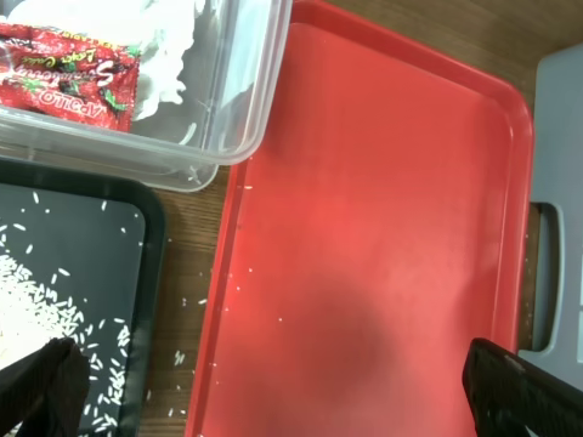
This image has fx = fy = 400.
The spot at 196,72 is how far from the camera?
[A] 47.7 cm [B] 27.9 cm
[B]
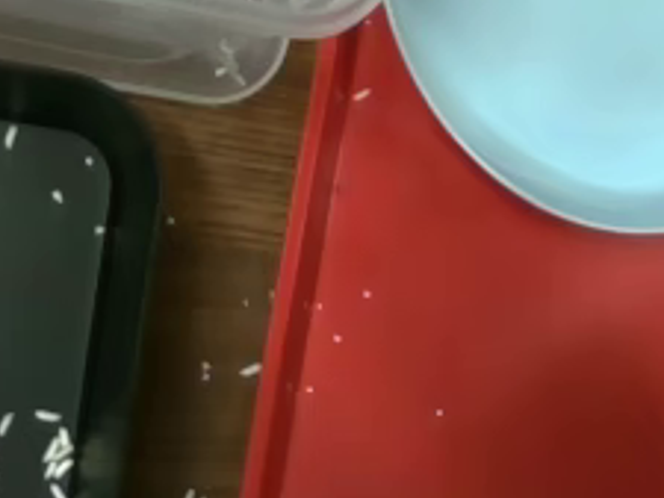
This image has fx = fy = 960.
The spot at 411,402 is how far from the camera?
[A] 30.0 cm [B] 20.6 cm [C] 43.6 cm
[A]
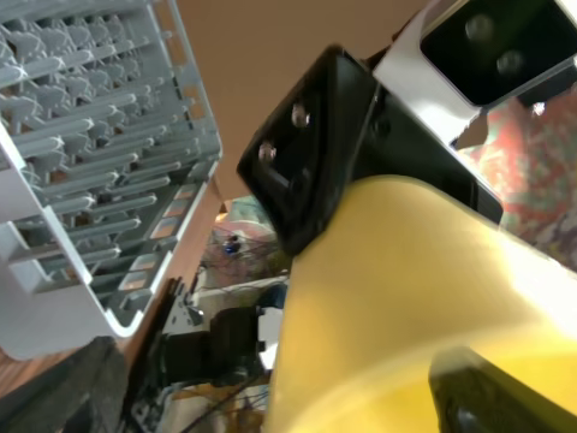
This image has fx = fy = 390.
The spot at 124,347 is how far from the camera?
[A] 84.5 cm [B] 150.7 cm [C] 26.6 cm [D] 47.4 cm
[D]
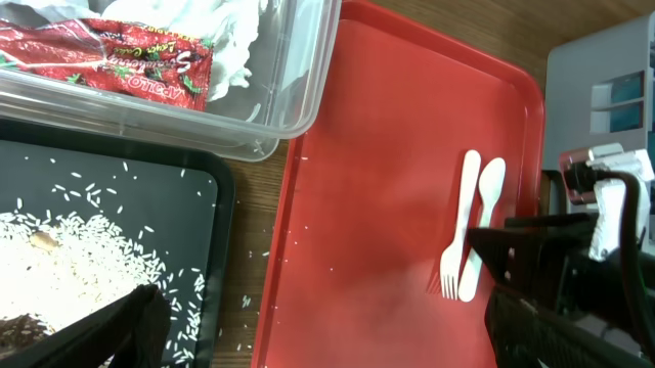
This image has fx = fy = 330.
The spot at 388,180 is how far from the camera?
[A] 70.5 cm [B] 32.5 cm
[B]
